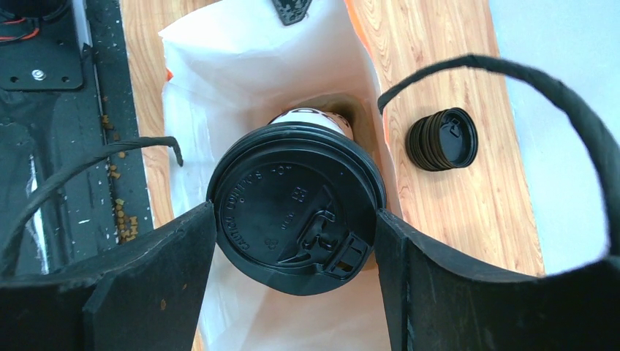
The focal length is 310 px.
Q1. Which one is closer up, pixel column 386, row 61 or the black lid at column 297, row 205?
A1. the black lid at column 297, row 205

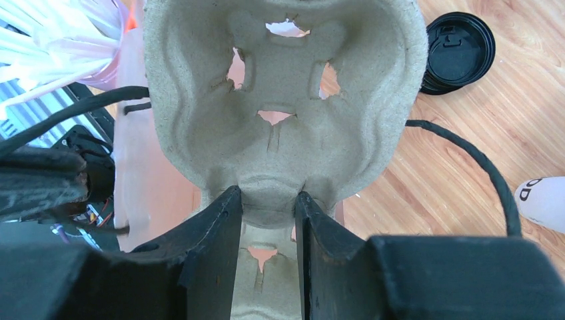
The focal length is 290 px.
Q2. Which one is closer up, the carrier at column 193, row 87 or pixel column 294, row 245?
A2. the carrier at column 193, row 87

